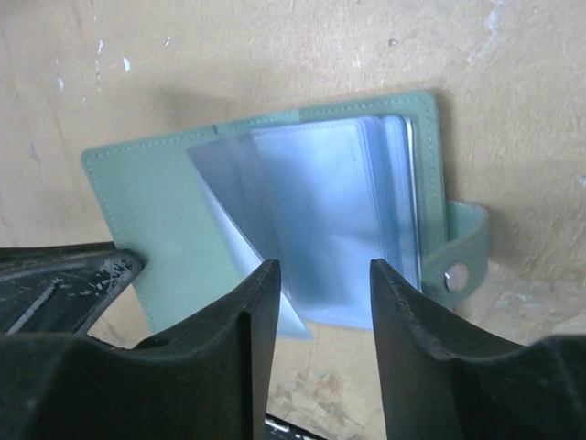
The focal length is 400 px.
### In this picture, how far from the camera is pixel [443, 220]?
Along the camera's viewing axis, pixel [443, 220] is 14.6 centimeters out.

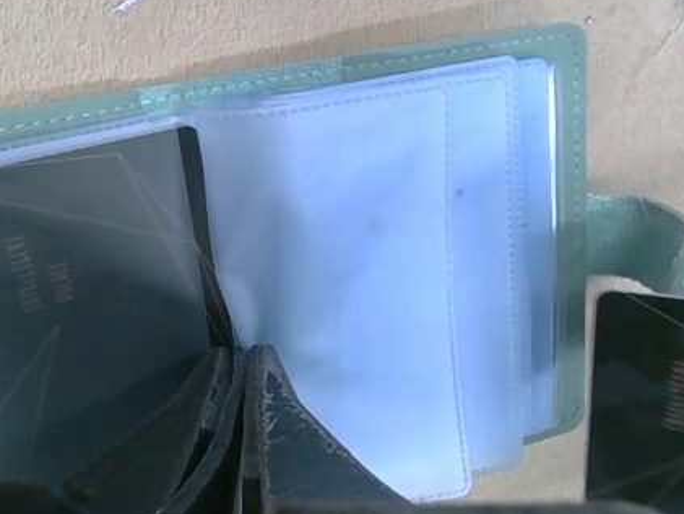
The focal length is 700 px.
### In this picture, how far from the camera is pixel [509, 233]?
Along the camera's viewing axis, pixel [509, 233] is 16.4 centimeters out.

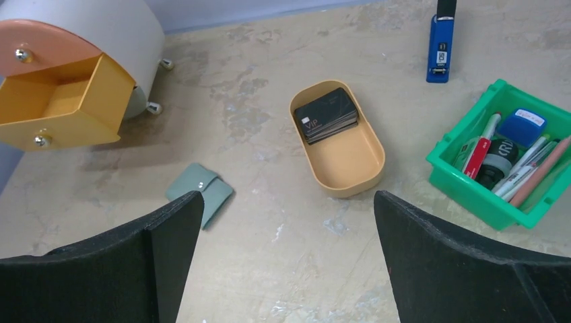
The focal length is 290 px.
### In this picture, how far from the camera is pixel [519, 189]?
Along the camera's viewing axis, pixel [519, 189] is 35.0 centimeters out.

